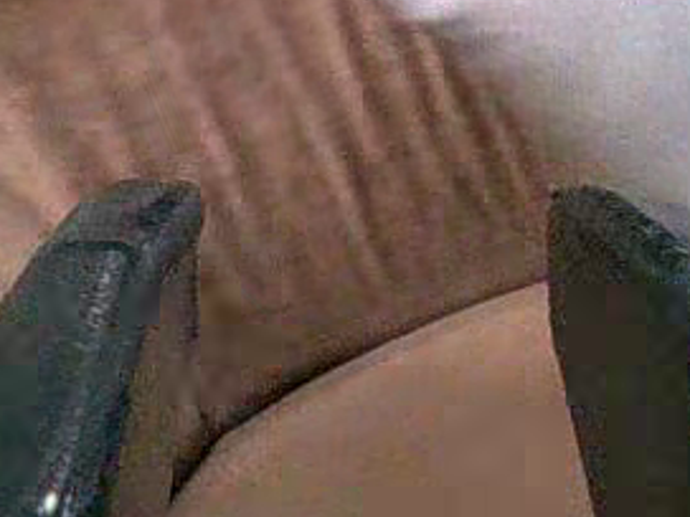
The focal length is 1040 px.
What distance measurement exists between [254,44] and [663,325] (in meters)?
0.530

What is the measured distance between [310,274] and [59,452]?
57.8cm

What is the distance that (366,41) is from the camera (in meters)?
0.610

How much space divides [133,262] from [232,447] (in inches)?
23.81

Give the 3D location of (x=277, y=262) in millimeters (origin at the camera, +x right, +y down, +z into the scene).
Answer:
(-40, 2, 625)

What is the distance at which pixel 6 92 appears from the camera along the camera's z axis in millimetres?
524

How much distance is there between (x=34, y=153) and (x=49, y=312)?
18.98 inches

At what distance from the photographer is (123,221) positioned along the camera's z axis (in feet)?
0.277

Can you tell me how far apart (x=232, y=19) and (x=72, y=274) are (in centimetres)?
52.5

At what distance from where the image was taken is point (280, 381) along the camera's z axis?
2.205ft

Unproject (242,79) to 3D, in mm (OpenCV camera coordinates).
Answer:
(-59, -103, 585)

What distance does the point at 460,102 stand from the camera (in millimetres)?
641

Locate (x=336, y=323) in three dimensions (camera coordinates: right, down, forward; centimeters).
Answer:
(-0.6, 4.0, 66.8)

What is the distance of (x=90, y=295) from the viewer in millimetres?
74

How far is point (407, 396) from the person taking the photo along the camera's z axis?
66.9 cm

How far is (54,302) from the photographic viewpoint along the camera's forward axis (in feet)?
0.240

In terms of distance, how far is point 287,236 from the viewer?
0.621 metres

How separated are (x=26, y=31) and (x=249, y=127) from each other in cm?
13.7
